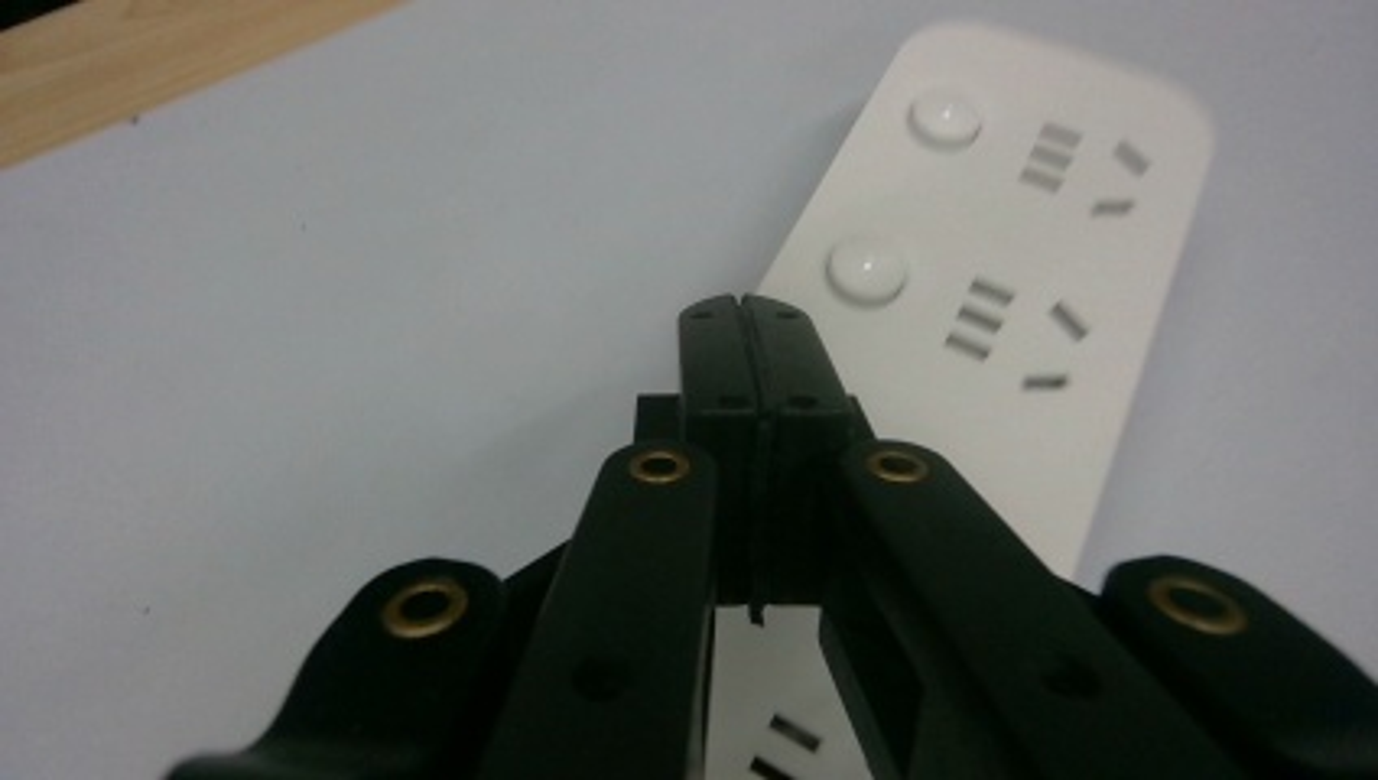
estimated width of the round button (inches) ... 0.6
